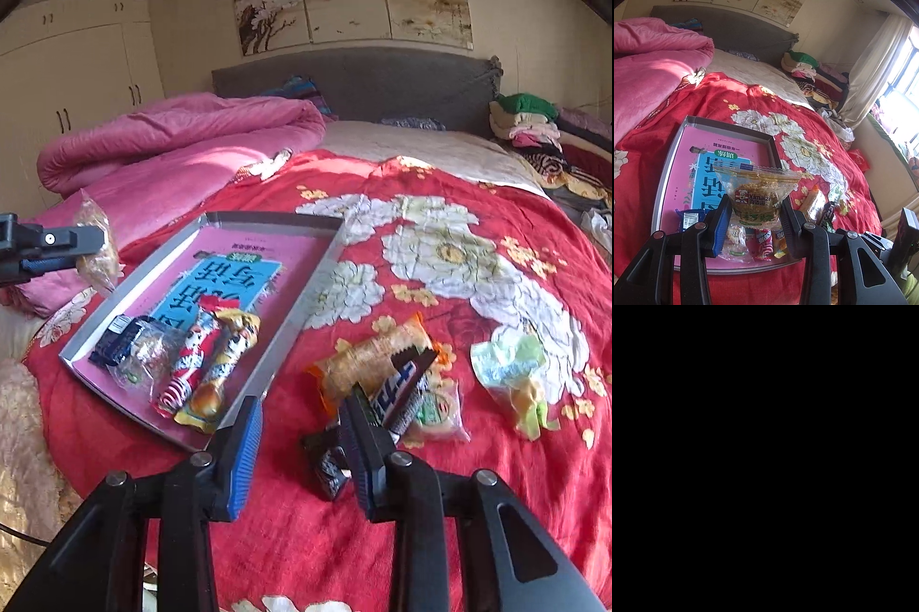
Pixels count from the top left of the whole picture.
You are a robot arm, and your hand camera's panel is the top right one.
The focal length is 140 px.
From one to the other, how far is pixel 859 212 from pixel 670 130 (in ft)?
1.885

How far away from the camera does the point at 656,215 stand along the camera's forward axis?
0.468 ft

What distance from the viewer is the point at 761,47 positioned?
1.578 metres

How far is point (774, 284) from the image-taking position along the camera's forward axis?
0.530ft

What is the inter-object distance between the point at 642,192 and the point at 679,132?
0.137 m

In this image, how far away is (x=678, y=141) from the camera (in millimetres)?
256

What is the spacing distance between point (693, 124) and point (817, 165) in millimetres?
366

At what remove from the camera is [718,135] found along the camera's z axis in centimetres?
32.6

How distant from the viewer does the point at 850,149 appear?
168.6 cm

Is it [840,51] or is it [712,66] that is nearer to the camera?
[712,66]

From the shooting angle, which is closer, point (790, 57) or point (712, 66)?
point (712, 66)

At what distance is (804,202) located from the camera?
0.302 metres

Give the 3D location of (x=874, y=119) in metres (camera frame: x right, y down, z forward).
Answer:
(1.381, -0.434, 1.430)

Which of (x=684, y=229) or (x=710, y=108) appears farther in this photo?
(x=710, y=108)

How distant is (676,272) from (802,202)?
28.1cm

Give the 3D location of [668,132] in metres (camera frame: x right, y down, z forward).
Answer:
(-0.199, -0.045, 0.247)

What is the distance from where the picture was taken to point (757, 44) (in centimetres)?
154.0
